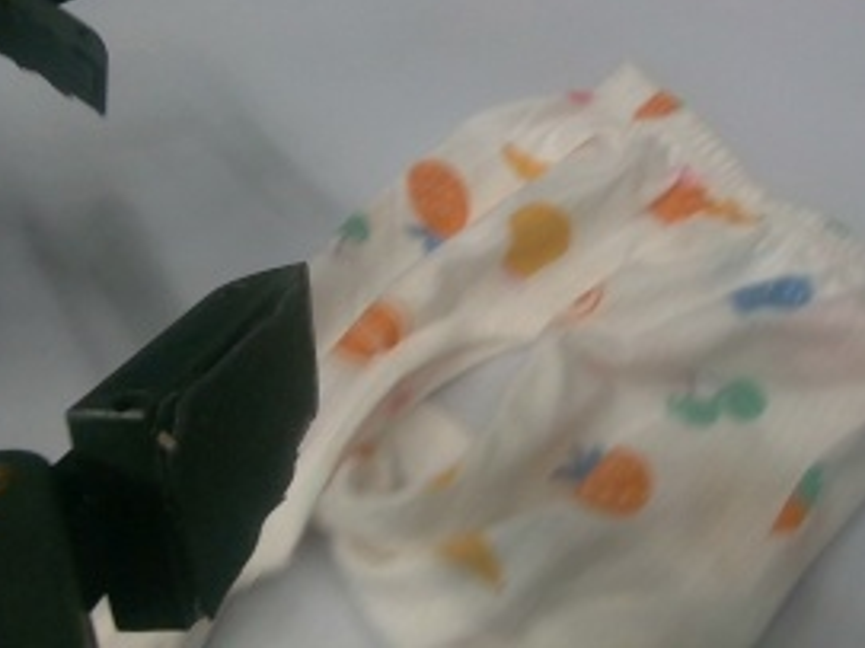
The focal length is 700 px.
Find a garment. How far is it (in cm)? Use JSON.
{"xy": [611, 512], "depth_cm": 19.8}
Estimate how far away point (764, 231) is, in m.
0.245
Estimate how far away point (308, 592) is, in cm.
19.6
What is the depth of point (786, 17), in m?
0.336
